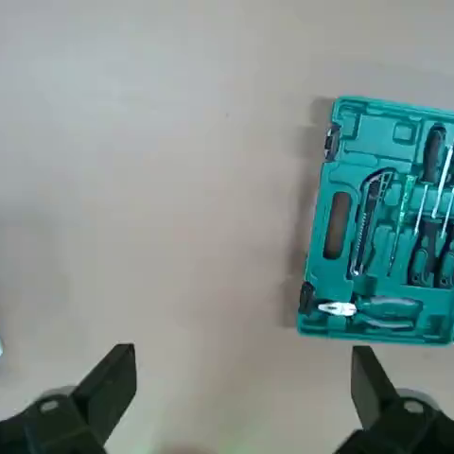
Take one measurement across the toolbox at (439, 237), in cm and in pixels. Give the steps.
True size: about 35.7 cm
Opposite edges: (431, 344), (449, 111)
Size in pixels = sqrt((449 - 431)^2 + (344 - 111)^2) = 234 px
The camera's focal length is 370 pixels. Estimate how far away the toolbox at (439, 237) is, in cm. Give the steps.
Distance from the camera = focal length * true size / size in pixels = 370 * 35.7 / 234 = 56.4 cm
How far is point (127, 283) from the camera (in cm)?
55.7
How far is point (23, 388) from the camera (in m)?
0.592
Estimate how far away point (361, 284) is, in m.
0.561
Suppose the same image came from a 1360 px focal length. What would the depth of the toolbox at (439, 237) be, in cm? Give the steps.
Distance from the camera = focal length * true size / size in pixels = 1360 * 35.7 / 234 = 207.5 cm
